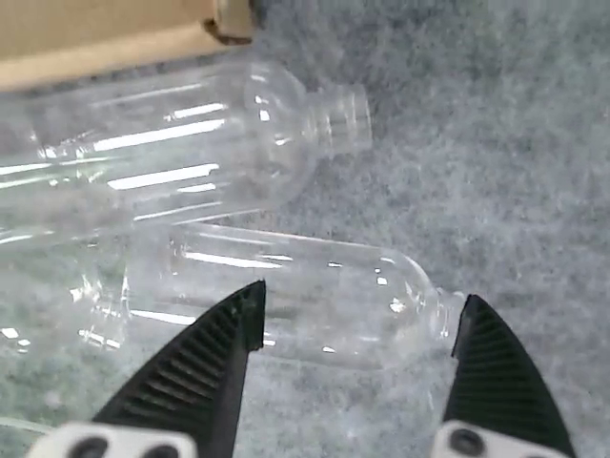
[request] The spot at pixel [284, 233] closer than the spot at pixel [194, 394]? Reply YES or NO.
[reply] NO.
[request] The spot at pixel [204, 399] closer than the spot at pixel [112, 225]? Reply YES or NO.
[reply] YES.
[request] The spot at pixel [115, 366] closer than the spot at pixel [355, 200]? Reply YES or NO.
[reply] NO.
